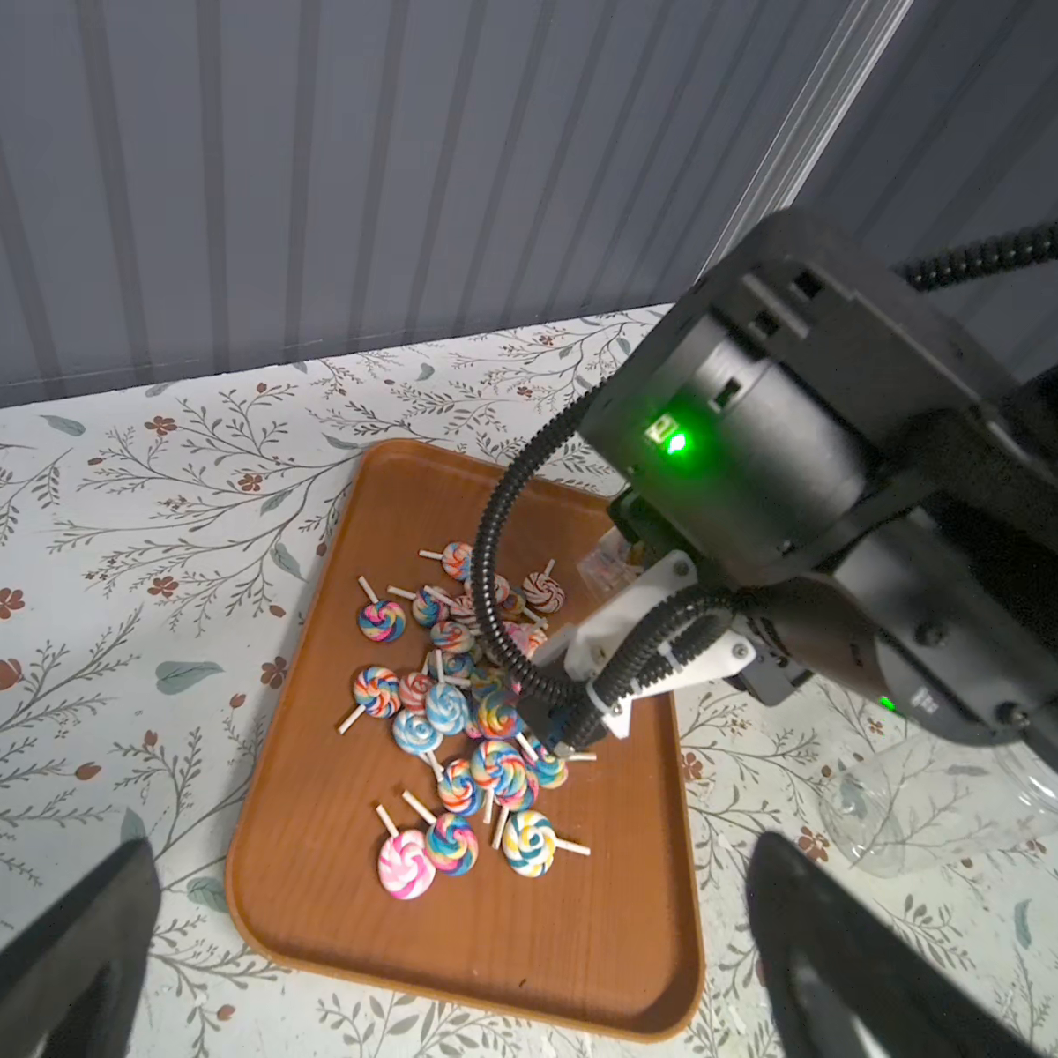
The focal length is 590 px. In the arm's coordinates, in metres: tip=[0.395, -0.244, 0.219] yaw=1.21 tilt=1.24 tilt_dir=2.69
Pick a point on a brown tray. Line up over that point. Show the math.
Brown tray: pixel (574, 945)
Where the gripper would land: (331, 1020)
Offset right in the image ≈ 0.108 m
Offset up in the image ≈ 0.027 m
Image right, in the arm's axes = (cos(yaw), sin(yaw)) = (cos(1.21), sin(1.21)) = (0.353, 0.936)
Image up, in the arm's axes = (-sin(yaw), cos(yaw)) = (-0.936, 0.353)
Move = offset right * image right + offset up * image up = 0.108 * (0.353, 0.936) + 0.027 * (-0.936, 0.353) = (0.013, 0.111) m
Target = tip + move = (0.395, -0.244) + (0.013, 0.111) = (0.408, -0.133) m
Length of the move = sqrt(0.013^2 + 0.111^2) = 0.112 m
Lined up before moving (within 0.02 m)? 0.112 >= 0.02, so no
